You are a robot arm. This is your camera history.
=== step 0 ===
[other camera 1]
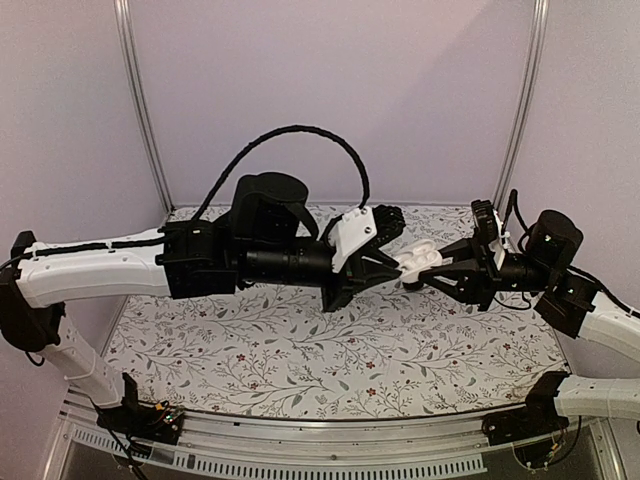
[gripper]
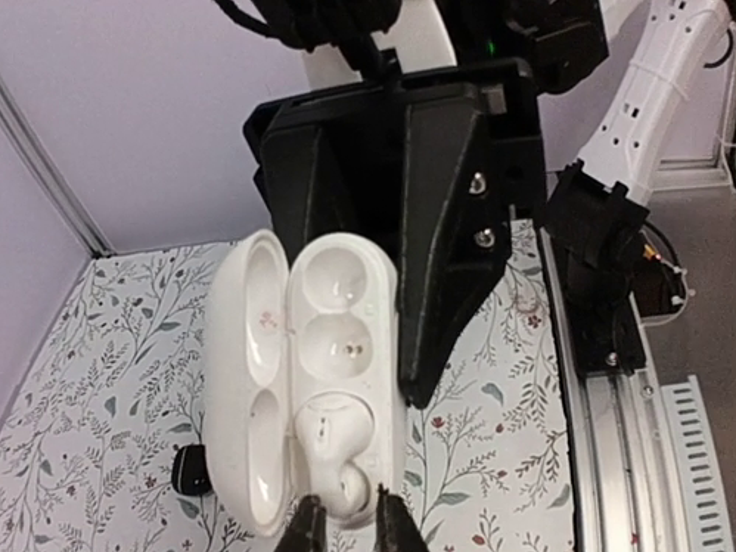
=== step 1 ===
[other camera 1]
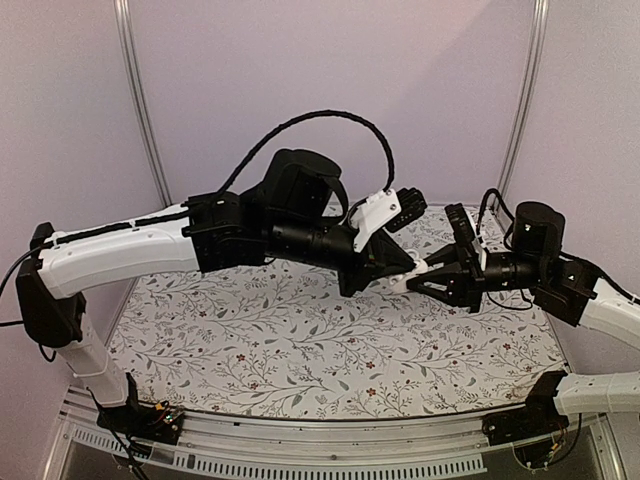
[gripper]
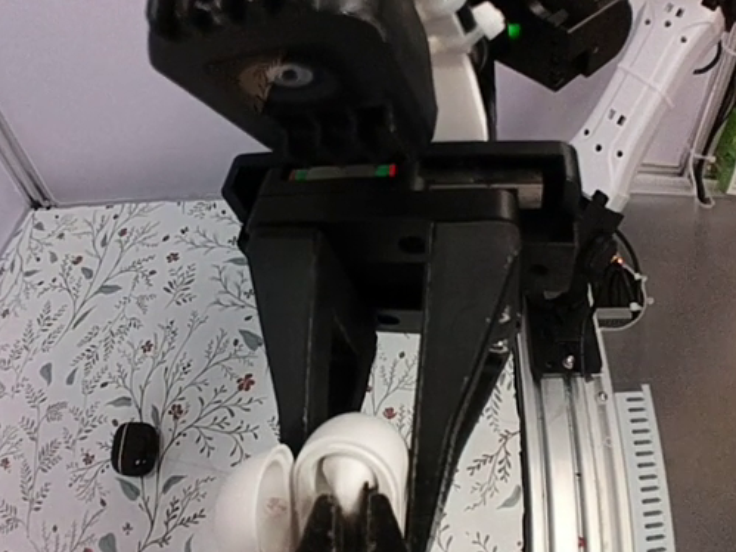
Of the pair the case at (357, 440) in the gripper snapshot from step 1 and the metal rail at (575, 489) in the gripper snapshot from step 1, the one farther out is the metal rail.
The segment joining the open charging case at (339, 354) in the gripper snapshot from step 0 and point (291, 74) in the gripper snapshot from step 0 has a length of 0.540 meters.
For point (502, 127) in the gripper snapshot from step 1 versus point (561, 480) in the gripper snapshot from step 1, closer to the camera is point (561, 480) in the gripper snapshot from step 1.
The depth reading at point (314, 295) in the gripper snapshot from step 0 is 0.109 meters.
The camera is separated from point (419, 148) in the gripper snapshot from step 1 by 0.094 meters.
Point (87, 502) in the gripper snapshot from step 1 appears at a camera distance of 0.394 meters.
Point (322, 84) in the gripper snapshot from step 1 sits 0.072 meters from the camera.
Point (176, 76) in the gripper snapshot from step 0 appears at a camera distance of 0.583 meters.
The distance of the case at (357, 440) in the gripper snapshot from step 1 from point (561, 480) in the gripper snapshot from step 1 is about 0.359 meters.
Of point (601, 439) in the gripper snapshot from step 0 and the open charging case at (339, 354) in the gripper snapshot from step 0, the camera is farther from point (601, 439) in the gripper snapshot from step 0.
